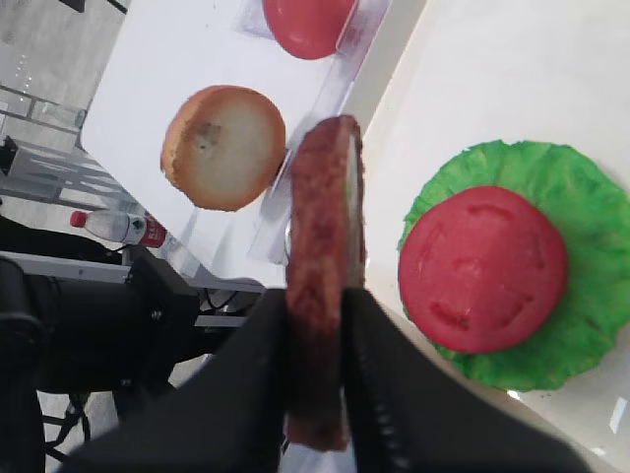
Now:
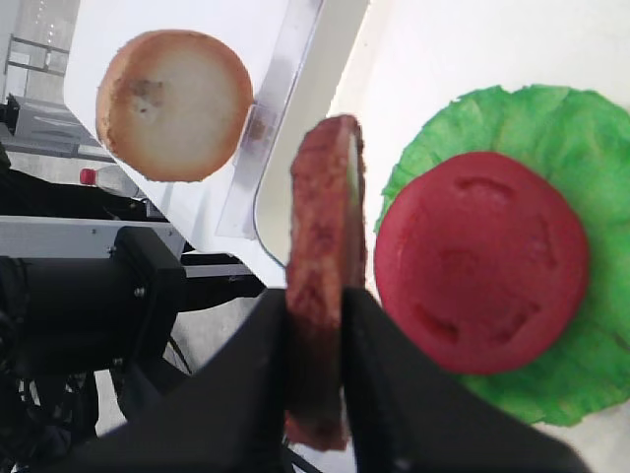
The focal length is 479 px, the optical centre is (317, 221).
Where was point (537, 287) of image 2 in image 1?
[530, 282]
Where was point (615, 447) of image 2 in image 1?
[589, 414]
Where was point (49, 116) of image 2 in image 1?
[41, 160]
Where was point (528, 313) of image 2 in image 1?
[523, 302]
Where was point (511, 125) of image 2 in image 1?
[508, 169]
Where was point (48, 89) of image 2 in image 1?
[25, 136]
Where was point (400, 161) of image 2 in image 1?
[420, 194]
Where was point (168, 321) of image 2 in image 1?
[179, 345]
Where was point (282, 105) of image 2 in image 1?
hidden
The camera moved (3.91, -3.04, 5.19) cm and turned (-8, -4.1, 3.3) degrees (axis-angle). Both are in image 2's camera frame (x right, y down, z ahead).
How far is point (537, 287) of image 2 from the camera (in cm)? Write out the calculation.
Same point in image 1: (530, 282)
Lens distortion: small
With the camera's turn undone = (530, 282) rotated by (8, 4.1, -3.3) degrees = (572, 202)
Disparity in y = 202 − 287 = -85 px
Pixels from centre = 202 − 221 = -19 px
Depth = (focal length × move down − pixels from centre × move ahead) / disparity = (479 × (-3.04) − (-19) × 5.19) / (-85) = (-1456.16 − (-98.61)) / (-85) = -1357.55 / (-85) = 16.0 cm
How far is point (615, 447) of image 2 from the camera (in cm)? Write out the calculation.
Same point in image 1: (589, 414)
Lens distortion: small
With the camera's turn undone = (589, 414) rotated by (8, 4.1, -3.3) degrees = (632, 330)
Disparity in y = 330 − 447 = -117 px
Pixels from centre = 330 − 221 = 109 px
Depth = (focal length × move down − pixels from centre × move ahead) / disparity = (479 × (-3.04) − 109 × 5.19) / (-117) = (-1456.16 − 565.71) / (-117) = -2021.87 / (-117) = 17.3 cm
